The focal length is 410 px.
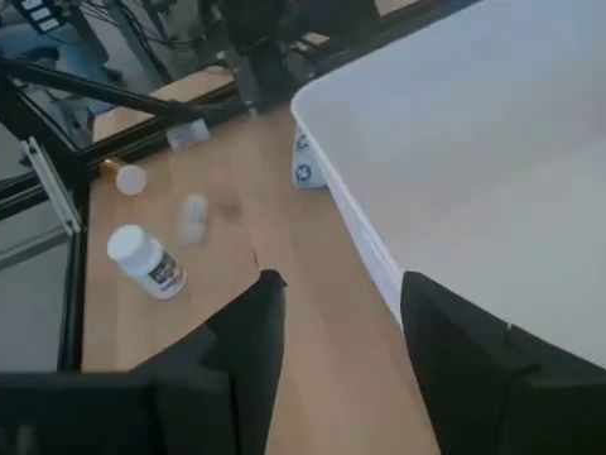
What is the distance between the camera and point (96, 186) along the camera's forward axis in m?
0.669

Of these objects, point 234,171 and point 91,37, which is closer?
point 234,171

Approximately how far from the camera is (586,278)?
362 mm

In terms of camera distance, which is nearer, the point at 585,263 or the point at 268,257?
the point at 585,263

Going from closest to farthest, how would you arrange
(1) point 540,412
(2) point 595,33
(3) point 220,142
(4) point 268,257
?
1. (1) point 540,412
2. (2) point 595,33
3. (4) point 268,257
4. (3) point 220,142

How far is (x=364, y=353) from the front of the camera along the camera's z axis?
387mm

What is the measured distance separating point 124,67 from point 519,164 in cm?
239.9

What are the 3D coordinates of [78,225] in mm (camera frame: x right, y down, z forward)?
(-335, -3, 614)

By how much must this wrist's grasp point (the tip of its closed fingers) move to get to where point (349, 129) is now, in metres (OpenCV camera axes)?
(0.025, -0.097, 0.218)

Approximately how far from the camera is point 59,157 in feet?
2.095

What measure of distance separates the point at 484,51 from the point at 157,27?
305.5 cm

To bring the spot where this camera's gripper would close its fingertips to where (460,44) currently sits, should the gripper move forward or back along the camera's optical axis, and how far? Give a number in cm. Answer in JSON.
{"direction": "forward", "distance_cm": 20.6}

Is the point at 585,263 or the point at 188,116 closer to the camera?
the point at 585,263

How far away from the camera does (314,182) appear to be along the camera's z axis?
51.0cm

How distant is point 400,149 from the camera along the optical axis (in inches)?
14.26

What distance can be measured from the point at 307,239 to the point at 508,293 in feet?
0.726

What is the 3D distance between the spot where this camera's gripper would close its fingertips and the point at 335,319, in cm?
31.7

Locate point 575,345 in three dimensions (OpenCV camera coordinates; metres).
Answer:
(0.222, 0.096, 0.328)

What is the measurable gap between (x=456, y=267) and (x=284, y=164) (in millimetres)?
276

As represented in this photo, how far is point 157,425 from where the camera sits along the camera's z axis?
35 millimetres

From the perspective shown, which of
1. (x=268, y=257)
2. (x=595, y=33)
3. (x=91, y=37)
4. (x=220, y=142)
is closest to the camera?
(x=595, y=33)

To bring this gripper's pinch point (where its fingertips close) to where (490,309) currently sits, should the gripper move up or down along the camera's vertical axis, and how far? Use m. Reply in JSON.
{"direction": "down", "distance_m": 0.056}

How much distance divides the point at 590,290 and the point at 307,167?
32.0 centimetres

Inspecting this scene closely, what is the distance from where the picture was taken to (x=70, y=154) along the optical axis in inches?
25.55

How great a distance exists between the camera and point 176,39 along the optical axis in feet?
8.995

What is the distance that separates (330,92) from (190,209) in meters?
0.309

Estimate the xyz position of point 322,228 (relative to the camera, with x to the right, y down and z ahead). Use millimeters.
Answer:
(23, 1, 490)
